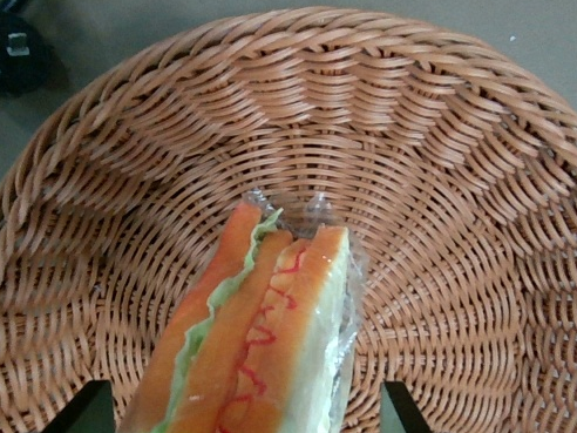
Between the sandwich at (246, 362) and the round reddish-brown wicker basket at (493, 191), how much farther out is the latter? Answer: roughly 81 mm
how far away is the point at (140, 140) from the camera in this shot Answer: roughly 193 mm
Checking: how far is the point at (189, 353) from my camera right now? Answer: roughly 130 mm
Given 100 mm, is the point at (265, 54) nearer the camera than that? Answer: no
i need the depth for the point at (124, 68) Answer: roughly 170 mm
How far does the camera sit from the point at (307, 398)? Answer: roughly 132 mm
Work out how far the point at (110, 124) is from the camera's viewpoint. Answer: roughly 177 mm
